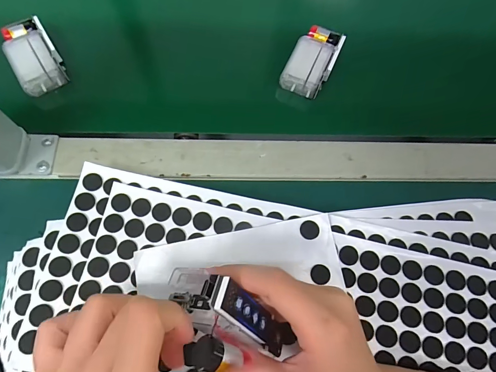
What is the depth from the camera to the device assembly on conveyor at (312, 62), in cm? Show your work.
Opposite edges: (327, 29), (295, 94)
Real span across the view ~ 7.5 cm
Span in pixels = sqrt((327 - 295)**2 + (94 - 29)**2) = 72 px
Focal length ~ 320 px
Distance from the camera = focal length * real span / span in pixels = 320 * 7.5 / 72 = 33.3 cm
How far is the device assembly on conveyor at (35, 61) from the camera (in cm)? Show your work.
Opposite edges: (16, 21), (51, 91)
Real span across the view ~ 7.6 cm
Span in pixels = sqrt((51 - 16)**2 + (91 - 21)**2) = 78 px
Distance from the camera = focal length * real span / span in pixels = 320 * 7.6 / 78 = 31.2 cm
